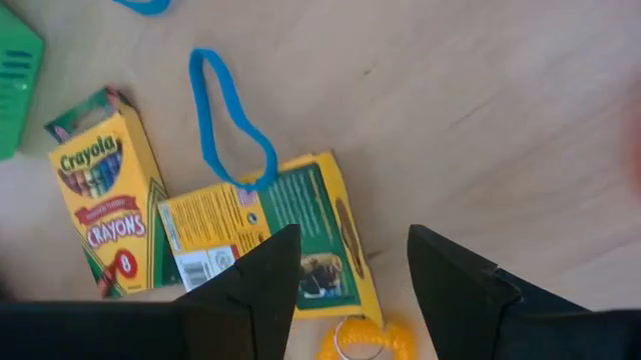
Q1. I'm teleoperating. How do I nudge the gripper in its own frame to get to the yellow coil @ (x=362, y=339)? Answer in a sentence.
A1. Head 7 millimetres right, 62 millimetres down and 17 millimetres forward.

